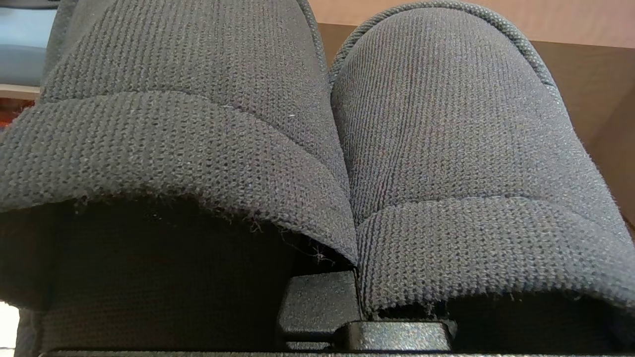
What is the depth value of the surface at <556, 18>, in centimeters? 48.4
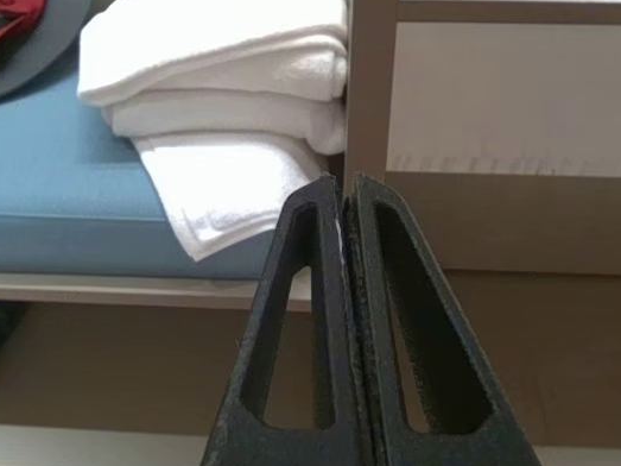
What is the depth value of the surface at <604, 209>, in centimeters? 138.0
